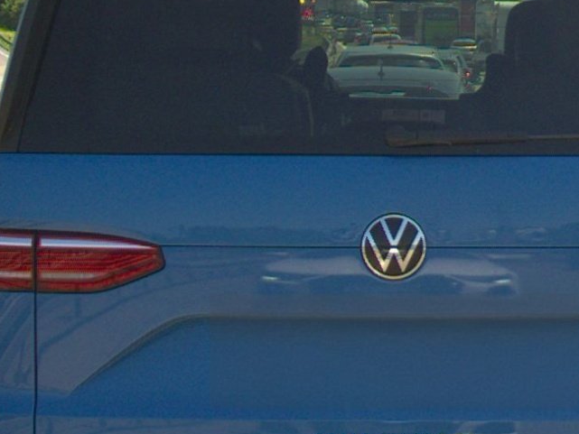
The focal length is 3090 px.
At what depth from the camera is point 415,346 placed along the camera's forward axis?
621cm

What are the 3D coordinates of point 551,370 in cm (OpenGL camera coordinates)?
(52, -30, -613)

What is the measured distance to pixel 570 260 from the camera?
20.1 feet

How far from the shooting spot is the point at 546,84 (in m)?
6.20

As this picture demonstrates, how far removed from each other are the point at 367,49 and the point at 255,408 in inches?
29.3

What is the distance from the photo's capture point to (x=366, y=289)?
20.1 ft

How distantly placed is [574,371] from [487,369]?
0.19 metres

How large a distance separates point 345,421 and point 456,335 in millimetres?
279

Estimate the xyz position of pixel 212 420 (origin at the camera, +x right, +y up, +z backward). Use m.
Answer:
(-0.15, -0.40, -6.22)

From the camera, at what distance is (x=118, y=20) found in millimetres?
6325

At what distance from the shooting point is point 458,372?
243 inches

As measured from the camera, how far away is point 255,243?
6139mm

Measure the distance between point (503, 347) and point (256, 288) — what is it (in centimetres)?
51

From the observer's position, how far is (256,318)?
6.15m

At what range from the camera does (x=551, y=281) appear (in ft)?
20.0

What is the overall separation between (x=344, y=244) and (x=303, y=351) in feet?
0.77

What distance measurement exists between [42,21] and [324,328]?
2.81 feet

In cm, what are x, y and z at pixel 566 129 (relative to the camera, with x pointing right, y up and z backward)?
(57, 18, -632)
